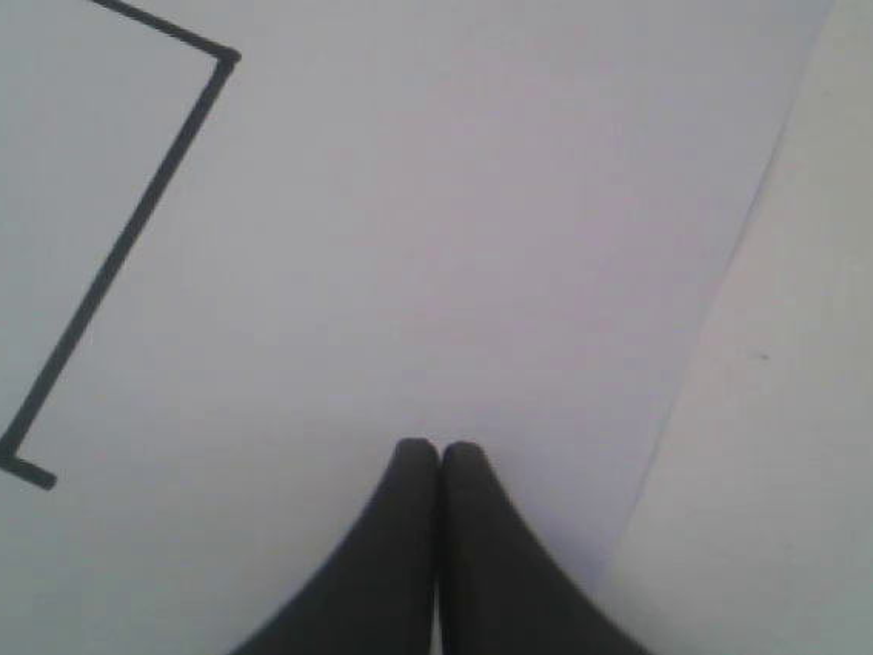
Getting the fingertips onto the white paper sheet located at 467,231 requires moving 0 cm to the right, 4 cm up and 4 cm forward.
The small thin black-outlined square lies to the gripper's left.
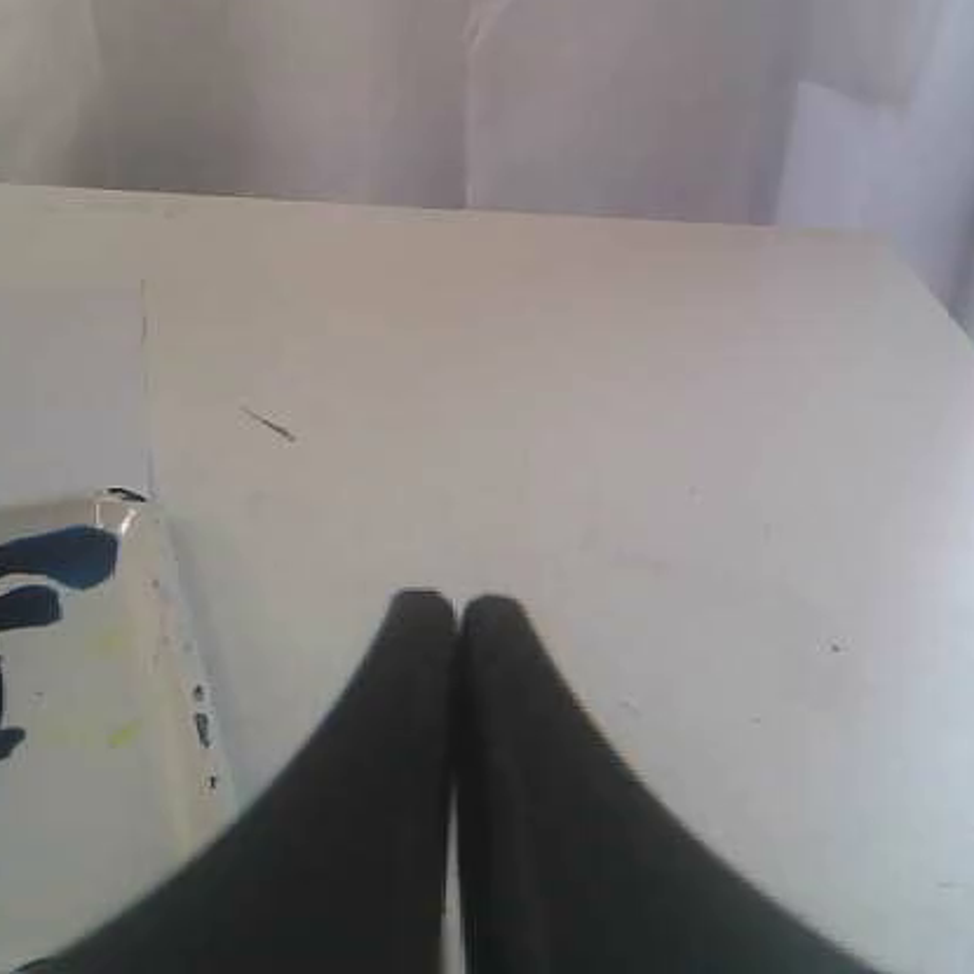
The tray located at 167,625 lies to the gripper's left.
